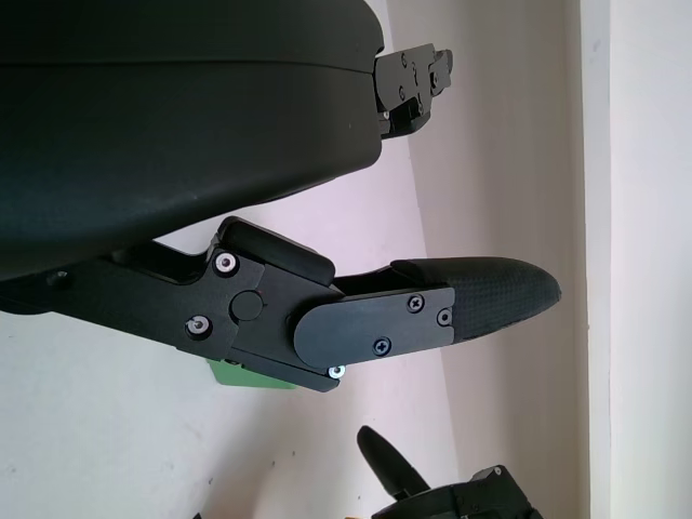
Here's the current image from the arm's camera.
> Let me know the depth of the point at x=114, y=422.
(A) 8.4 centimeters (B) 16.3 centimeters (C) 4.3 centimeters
(B)
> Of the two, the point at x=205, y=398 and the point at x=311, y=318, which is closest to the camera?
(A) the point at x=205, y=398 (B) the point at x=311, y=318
(B)
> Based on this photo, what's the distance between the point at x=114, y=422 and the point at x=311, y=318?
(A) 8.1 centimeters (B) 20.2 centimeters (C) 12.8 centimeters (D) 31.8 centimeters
(C)
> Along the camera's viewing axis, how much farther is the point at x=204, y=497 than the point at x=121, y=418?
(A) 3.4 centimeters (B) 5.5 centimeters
(A)
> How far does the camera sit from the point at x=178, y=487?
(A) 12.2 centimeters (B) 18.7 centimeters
(B)
